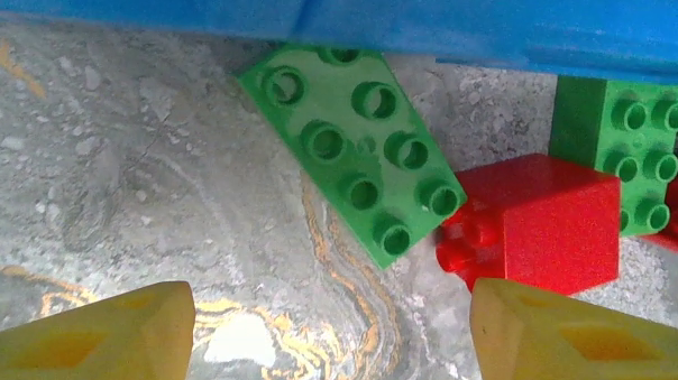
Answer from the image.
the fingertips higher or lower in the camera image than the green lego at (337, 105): Lower.
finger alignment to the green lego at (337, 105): Right 0.001 metres and up 0.034 metres.
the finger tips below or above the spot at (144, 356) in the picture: Above.
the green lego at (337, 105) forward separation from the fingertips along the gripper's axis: 0.029 metres.
